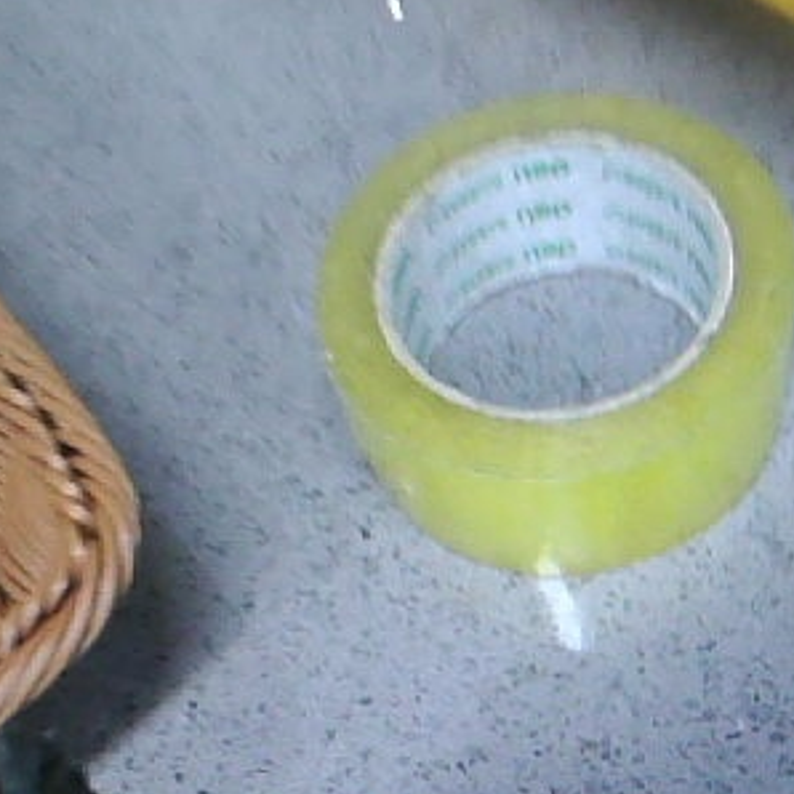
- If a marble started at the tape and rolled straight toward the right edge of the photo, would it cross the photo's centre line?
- no
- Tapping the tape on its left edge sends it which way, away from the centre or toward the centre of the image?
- away from the centre
